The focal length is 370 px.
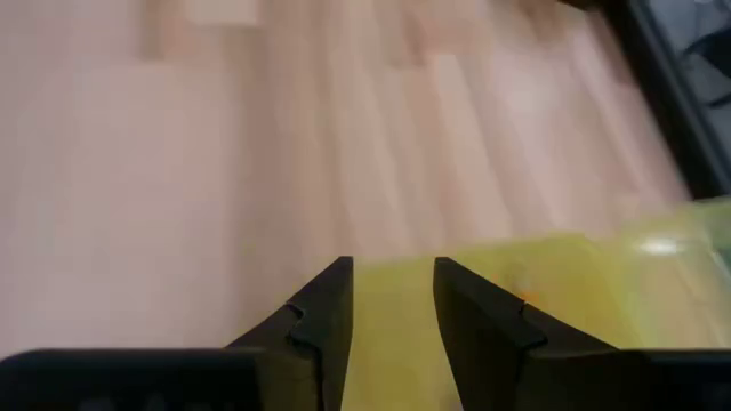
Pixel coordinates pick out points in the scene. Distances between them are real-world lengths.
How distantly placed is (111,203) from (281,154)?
0.078 meters

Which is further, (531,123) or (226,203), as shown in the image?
(531,123)

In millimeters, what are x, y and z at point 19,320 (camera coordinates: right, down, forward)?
(-132, 43, 141)

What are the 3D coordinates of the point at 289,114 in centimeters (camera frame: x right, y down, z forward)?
(-3.9, -4.9, 19.5)

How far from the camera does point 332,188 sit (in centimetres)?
18.5

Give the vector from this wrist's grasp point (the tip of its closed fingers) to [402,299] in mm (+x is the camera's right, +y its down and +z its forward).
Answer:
(8, 24, 63)

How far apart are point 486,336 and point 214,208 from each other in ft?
0.451

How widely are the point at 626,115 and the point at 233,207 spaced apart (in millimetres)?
257

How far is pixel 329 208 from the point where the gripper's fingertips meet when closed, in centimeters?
7.9

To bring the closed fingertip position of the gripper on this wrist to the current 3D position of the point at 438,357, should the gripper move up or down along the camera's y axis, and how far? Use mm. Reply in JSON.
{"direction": "down", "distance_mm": 49}

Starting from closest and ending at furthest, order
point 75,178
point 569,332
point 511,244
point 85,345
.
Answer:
point 569,332 < point 85,345 < point 75,178 < point 511,244

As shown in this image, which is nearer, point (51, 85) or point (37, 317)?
point (37, 317)

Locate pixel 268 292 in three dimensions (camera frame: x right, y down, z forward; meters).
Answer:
(-0.041, 0.037, 0.162)

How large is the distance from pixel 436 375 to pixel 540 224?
0.330 feet

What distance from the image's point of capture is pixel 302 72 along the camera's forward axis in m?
0.206

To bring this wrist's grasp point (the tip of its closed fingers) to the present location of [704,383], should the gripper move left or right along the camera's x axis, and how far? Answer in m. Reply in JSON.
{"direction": "right", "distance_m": 0.023}

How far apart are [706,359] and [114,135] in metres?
0.210

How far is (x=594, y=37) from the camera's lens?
0.882 feet

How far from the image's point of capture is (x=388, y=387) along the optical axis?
15.7 cm

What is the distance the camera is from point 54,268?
149 mm

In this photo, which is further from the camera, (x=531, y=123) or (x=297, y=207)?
(x=531, y=123)

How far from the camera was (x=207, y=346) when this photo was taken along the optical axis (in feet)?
0.494

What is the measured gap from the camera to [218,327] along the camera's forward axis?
0.505 feet

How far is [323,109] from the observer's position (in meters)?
0.200

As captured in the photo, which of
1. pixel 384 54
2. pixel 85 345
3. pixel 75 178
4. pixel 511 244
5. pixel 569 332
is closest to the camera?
pixel 569 332

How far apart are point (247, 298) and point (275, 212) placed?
4.1 cm

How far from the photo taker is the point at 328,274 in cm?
9.1
